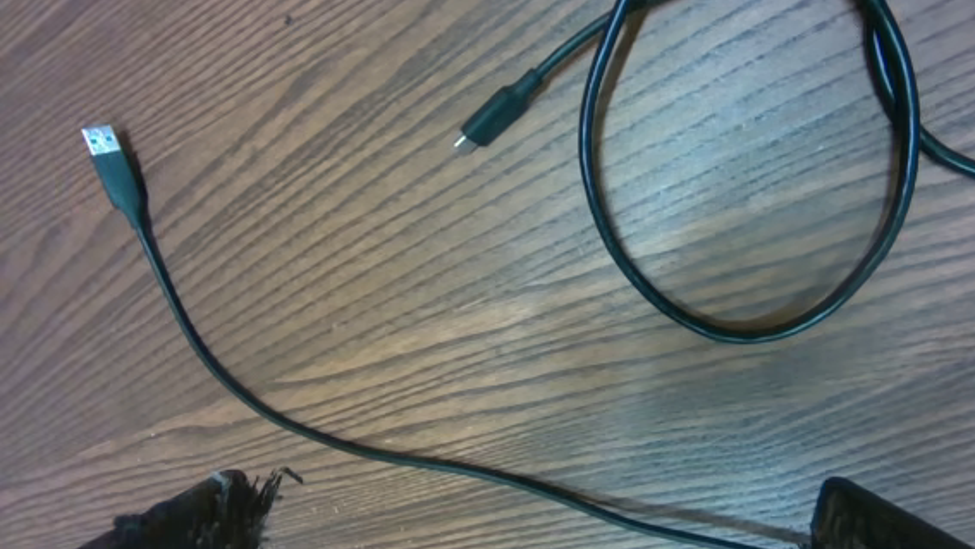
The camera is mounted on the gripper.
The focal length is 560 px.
Moving straight along its axis, the tool tip reaches the level of the small plug at (502,111) after 0.141 m.
To line the gripper up with the small plug at (502,111), it should move 0.016 m to the left and 0.049 m up.
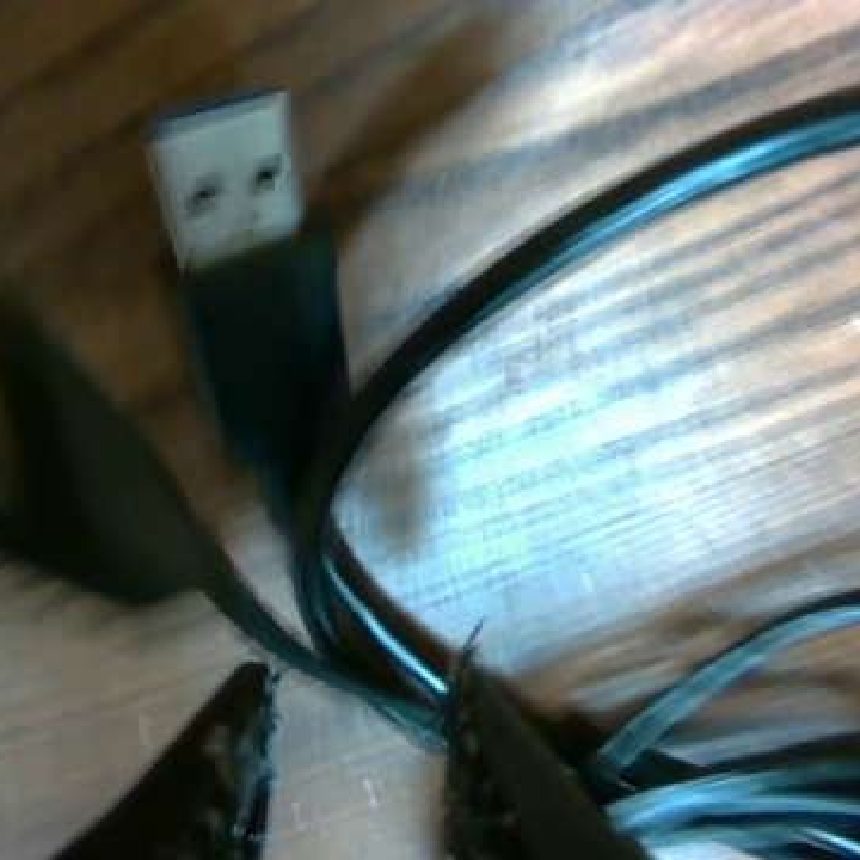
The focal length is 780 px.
Moving straight along its axis, the tool tip reaches the level of the white plug at (220,146) after 0.009 m.
To line the gripper up with the white plug at (220,146), it should move 0.014 m to the left and 0.064 m up.
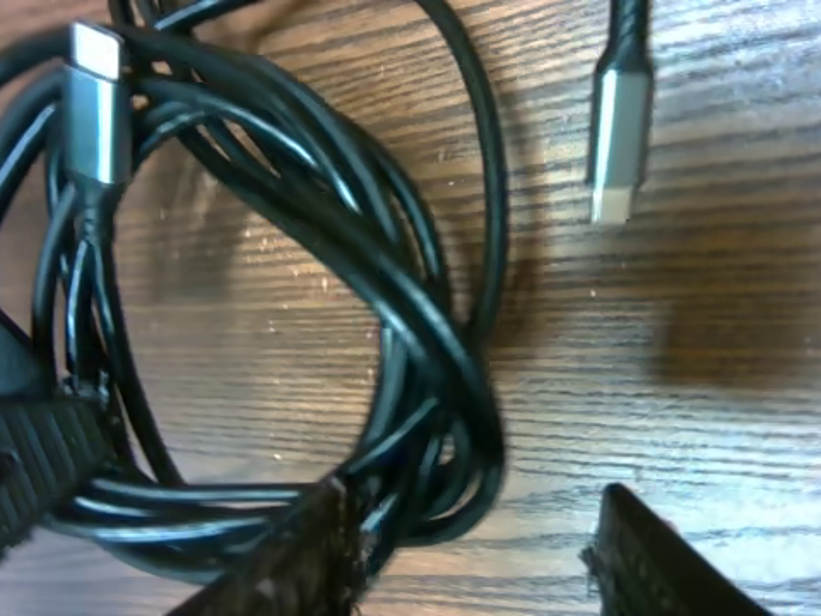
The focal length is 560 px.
Moving straight along its axis, the tool tip reaches the level of the small plug at (616,139) after 0.043 m.
To line the gripper up with the small plug at (616,139), it should move 0.026 m to the right and 0.055 m up.
